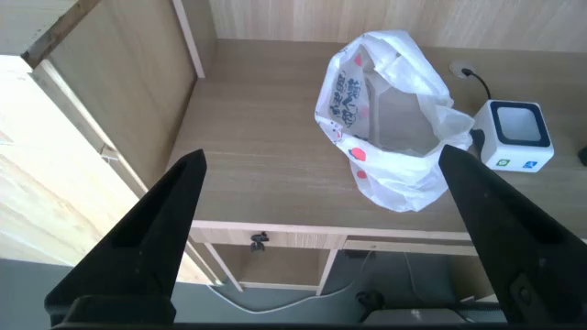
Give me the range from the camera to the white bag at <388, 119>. Approximately 588 mm.
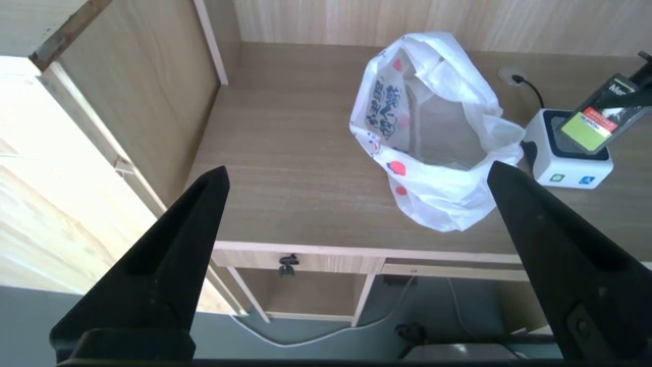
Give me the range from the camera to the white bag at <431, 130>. Approximately 593 mm.
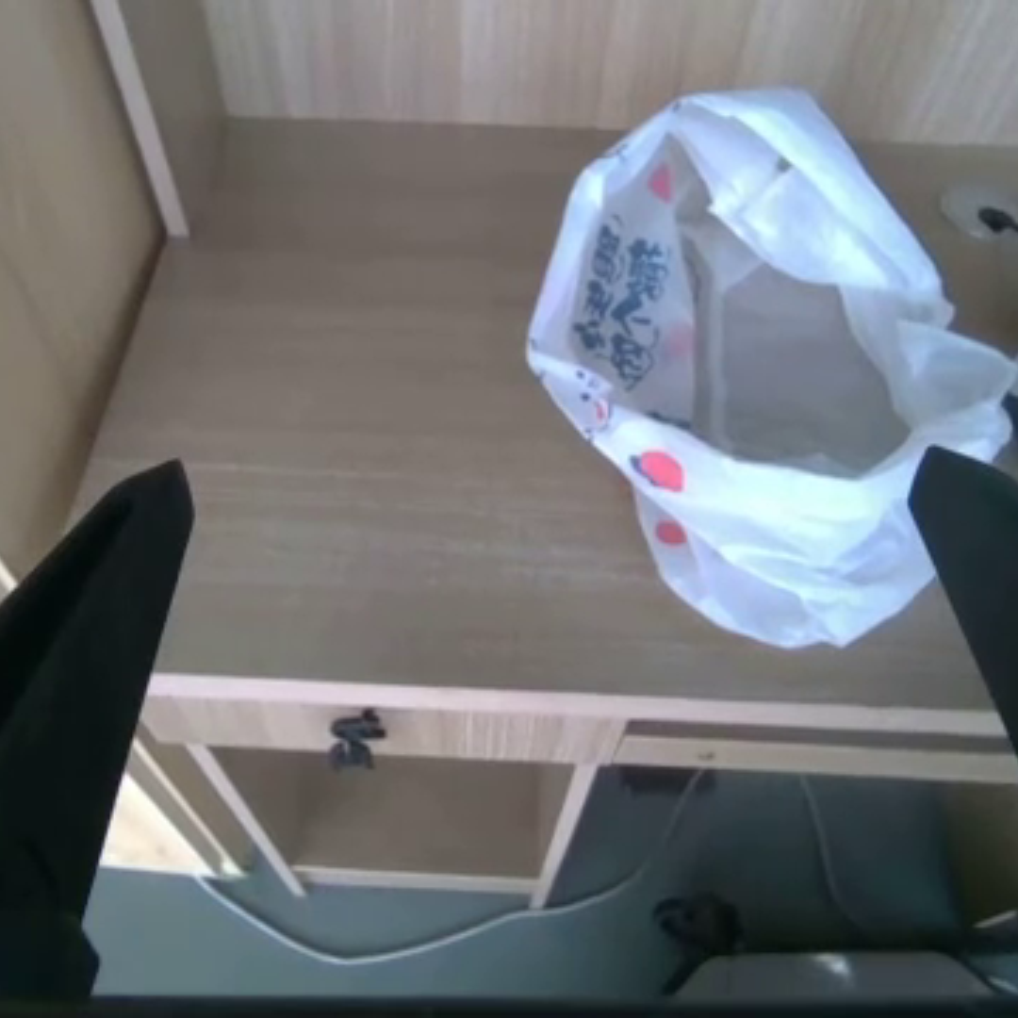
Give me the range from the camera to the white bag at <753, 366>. Approximately 590 mm.
